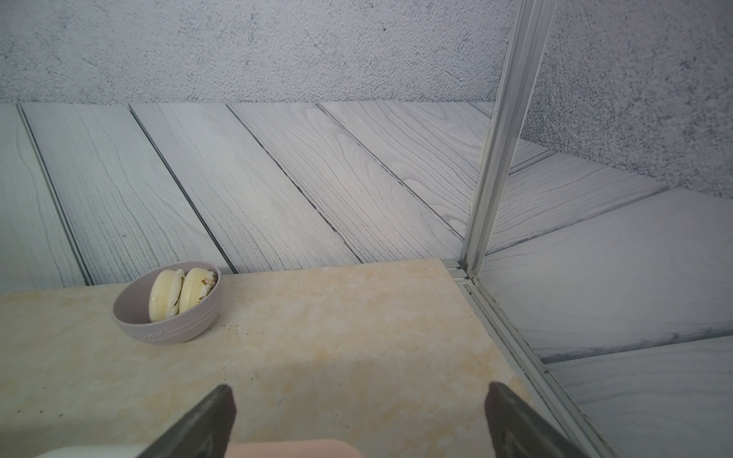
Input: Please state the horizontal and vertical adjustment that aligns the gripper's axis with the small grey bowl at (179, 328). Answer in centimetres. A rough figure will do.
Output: left: 20 cm, down: 12 cm
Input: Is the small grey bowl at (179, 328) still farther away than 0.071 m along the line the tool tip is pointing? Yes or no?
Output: yes
